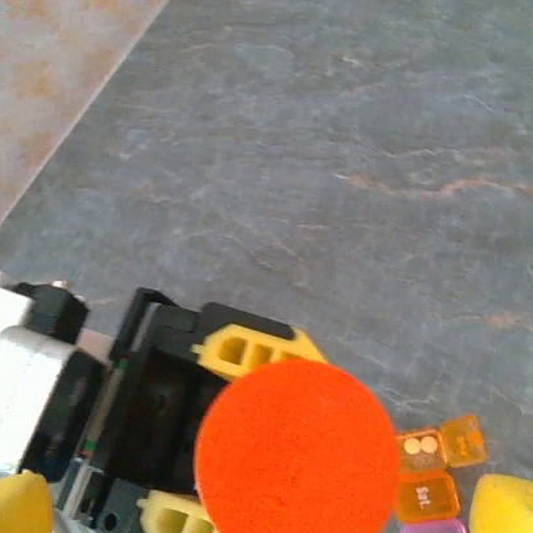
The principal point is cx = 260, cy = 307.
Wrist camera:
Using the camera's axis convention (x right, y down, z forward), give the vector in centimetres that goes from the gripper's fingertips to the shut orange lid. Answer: [10.7, 8.6, 23.3]
